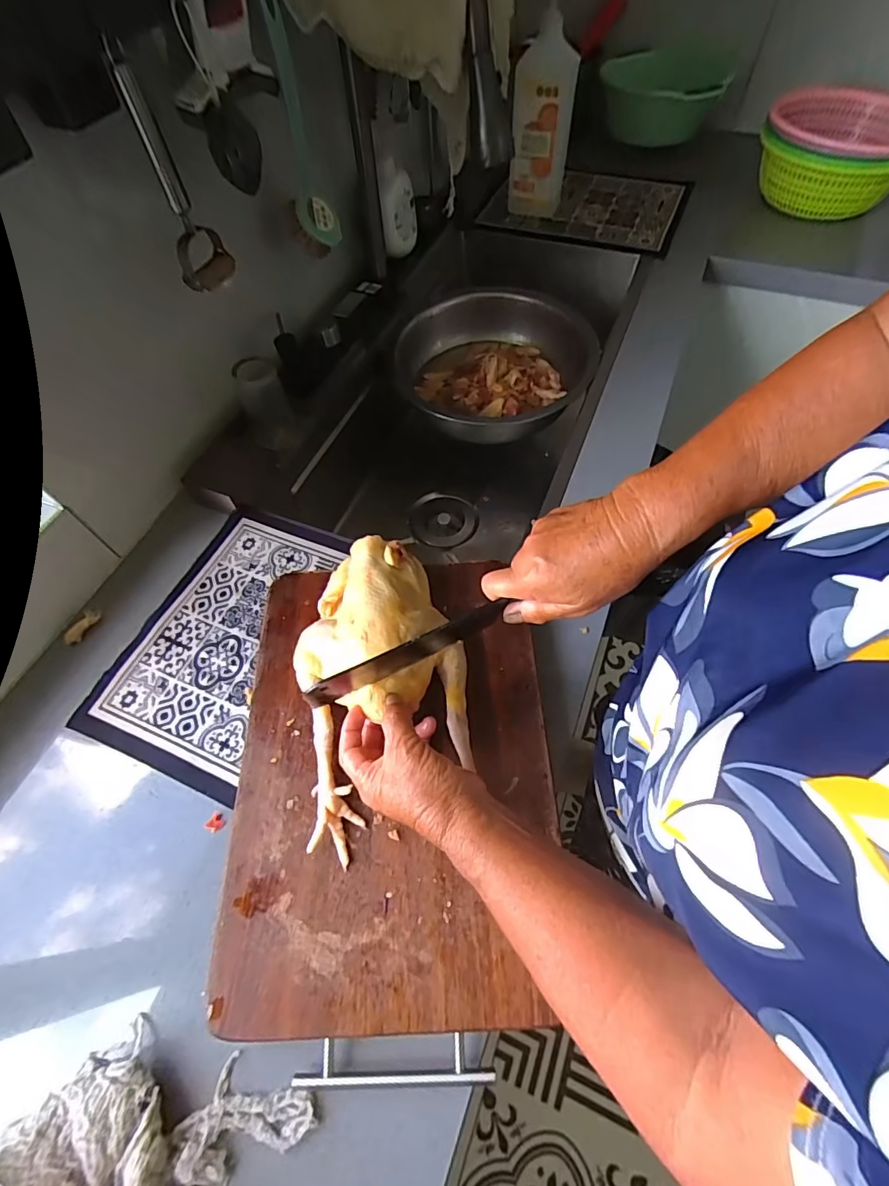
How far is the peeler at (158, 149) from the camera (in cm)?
44.8
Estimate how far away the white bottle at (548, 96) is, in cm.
84.8
